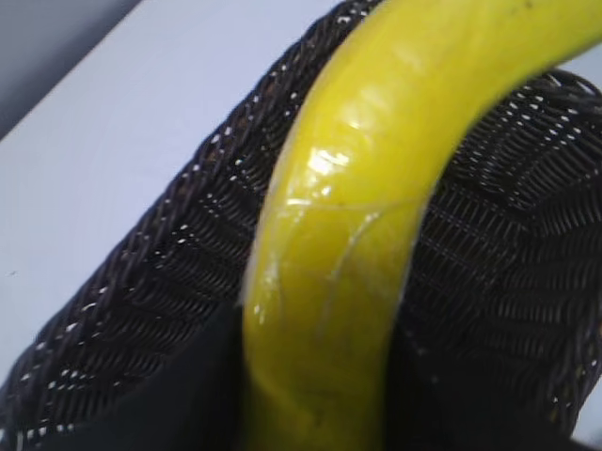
Q1. I'm trying to tell which is farther from the camera, the surface at [204, 156] or the banana @ [348, 236].
A1. the surface at [204, 156]

Q2. Where along the depth axis is the surface at [353, 70], counting from the camera? Roughly is fine. Spell it out.
A2. three inches

Q3. Give the depth of the surface at [110, 282] relative to the camera. Roughly is fine. Spell it out.
A3. nine inches

